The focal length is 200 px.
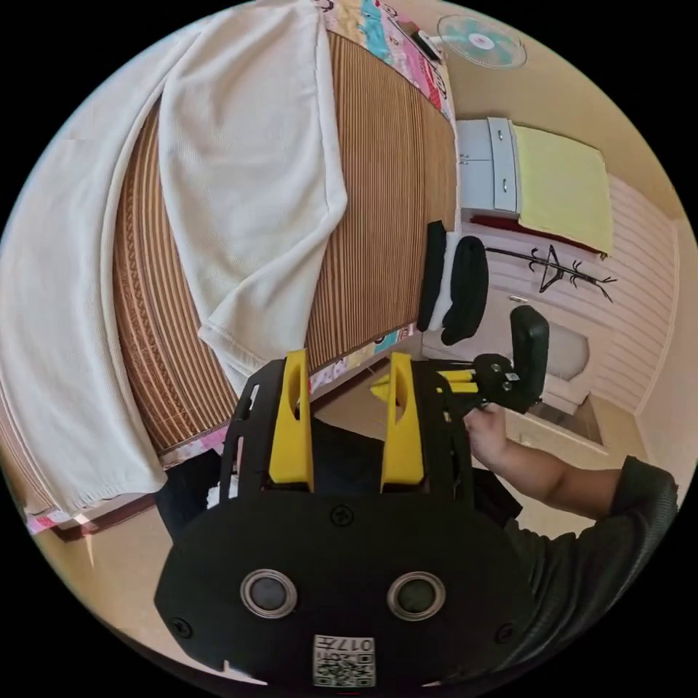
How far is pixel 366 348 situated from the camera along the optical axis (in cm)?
65.8

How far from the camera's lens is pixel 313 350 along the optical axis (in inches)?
18.86

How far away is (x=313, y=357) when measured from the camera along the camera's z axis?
47.7 cm

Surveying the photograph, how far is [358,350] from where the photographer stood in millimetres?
626

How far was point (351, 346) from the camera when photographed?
1.947 ft

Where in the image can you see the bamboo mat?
(378, 211)
